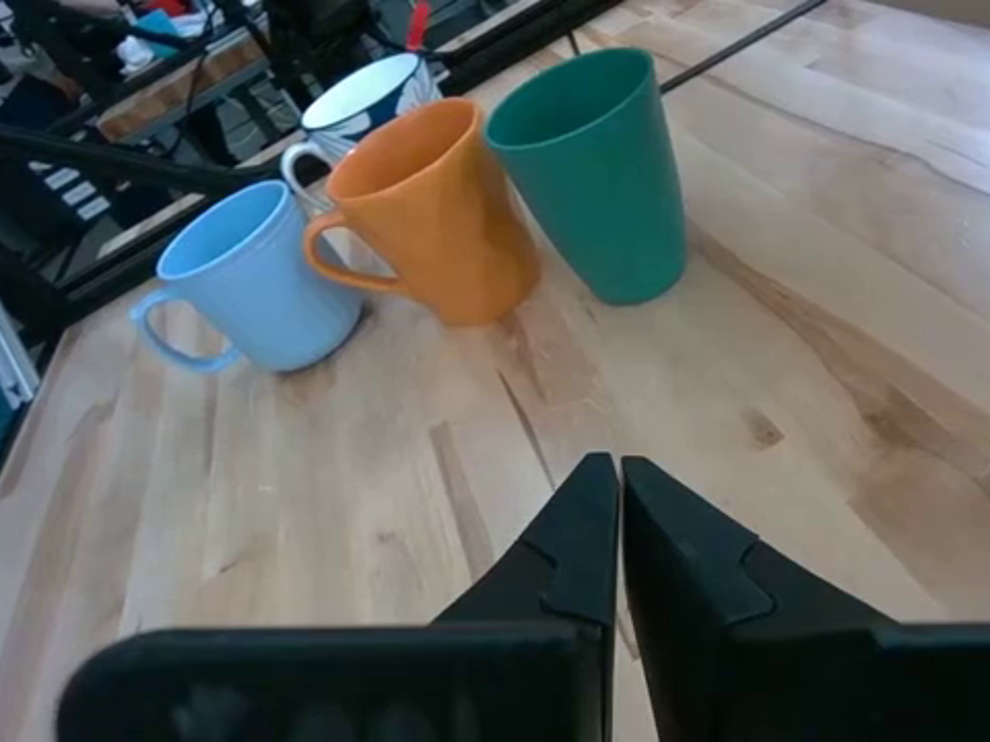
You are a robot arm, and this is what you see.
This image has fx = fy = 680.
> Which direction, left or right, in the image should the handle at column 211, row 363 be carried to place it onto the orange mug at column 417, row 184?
right
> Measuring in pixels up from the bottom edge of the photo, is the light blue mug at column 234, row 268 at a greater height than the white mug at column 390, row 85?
no
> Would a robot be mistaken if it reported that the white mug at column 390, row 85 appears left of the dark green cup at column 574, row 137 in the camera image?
no
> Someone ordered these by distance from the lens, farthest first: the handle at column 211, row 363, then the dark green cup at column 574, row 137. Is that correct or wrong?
correct
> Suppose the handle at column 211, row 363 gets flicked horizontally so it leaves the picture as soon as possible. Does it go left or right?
left
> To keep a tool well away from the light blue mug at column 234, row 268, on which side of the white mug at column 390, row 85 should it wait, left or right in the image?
right
